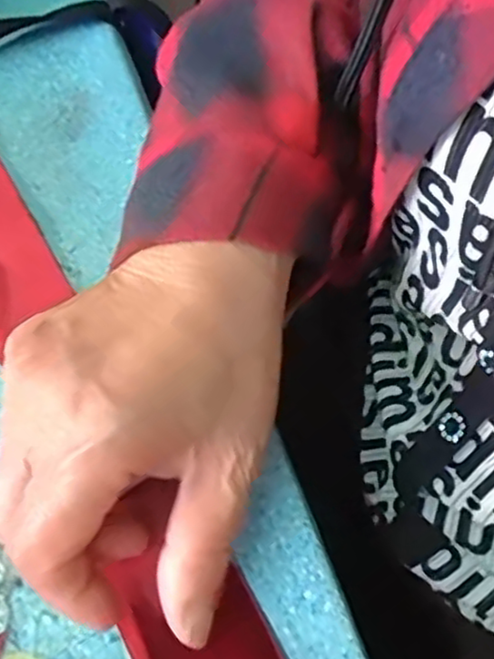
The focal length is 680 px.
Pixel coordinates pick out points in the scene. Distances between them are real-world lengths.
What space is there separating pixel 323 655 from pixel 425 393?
4.90 inches

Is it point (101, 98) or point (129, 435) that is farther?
point (101, 98)

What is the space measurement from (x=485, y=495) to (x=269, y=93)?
0.567 feet

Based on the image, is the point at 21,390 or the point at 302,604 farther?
the point at 302,604

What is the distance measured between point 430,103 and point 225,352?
0.09 m

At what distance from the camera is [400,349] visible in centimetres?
32.2

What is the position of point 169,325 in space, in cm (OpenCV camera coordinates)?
(-2.3, -0.1, 20.3)

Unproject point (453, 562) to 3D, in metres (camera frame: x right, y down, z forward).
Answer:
(0.094, 0.105, 0.297)

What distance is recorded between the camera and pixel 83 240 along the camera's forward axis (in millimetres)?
319

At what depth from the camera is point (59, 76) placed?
38.0 cm

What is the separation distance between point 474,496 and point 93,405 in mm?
160

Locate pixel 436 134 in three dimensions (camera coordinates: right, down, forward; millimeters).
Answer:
(55, -56, 195)

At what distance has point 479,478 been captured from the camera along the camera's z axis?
0.862ft

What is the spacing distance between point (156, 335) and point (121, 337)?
0.034ft

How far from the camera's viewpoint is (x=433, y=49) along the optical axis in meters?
0.18

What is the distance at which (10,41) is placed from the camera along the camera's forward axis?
0.40 meters

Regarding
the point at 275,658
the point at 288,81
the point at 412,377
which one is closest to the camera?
the point at 275,658

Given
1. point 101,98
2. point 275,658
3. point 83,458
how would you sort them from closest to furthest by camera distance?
point 83,458
point 275,658
point 101,98

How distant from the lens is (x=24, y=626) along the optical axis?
0.750ft

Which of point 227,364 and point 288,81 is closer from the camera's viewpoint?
point 227,364

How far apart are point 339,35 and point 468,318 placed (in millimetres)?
111

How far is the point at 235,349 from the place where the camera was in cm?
20.8

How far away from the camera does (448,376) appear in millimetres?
279
